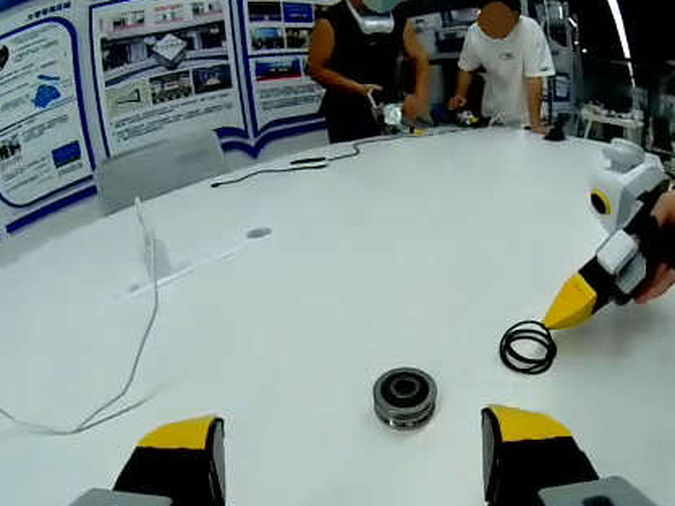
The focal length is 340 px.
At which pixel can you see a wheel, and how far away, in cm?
(403,395), 19.8 cm

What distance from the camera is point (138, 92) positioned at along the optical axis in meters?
1.612

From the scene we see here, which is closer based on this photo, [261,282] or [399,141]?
[261,282]

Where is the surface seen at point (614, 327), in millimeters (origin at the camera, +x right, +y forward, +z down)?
(252, 233, 67)

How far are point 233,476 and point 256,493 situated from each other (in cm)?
2.0

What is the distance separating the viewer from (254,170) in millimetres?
1009

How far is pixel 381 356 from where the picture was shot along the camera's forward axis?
0.859ft

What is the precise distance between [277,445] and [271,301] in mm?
178

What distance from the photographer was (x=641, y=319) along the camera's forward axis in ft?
0.757

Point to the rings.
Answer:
[528, 346]

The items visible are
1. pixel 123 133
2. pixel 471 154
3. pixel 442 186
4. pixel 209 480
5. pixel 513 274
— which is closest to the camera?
pixel 209 480

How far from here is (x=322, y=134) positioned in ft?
8.563

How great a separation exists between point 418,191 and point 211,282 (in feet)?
1.359

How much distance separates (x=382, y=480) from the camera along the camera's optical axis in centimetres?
16.4

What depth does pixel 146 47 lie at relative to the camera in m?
1.532

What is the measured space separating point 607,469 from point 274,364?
259 millimetres

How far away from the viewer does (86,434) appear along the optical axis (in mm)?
196

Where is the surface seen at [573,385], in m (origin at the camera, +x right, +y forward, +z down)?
(0.172, 0.194, 0.096)

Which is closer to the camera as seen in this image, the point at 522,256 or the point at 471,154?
the point at 522,256
